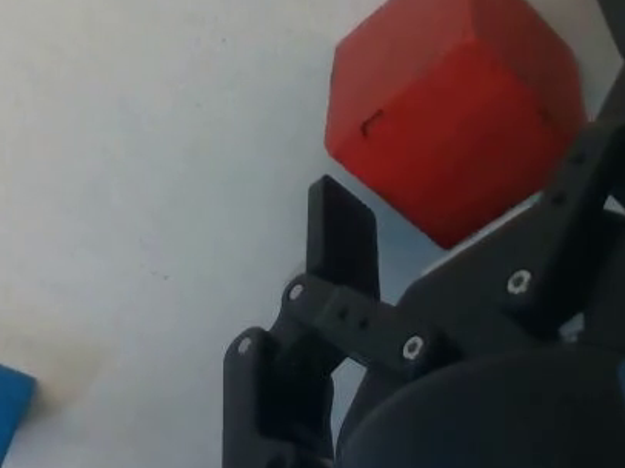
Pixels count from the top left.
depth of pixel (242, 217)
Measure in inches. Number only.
12.6

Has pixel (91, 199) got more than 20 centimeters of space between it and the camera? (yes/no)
yes

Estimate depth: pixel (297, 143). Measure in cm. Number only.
29.7

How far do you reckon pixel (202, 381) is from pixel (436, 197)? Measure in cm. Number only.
17.5

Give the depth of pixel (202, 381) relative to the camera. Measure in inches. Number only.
15.1

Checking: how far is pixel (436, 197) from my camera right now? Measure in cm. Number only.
24.1

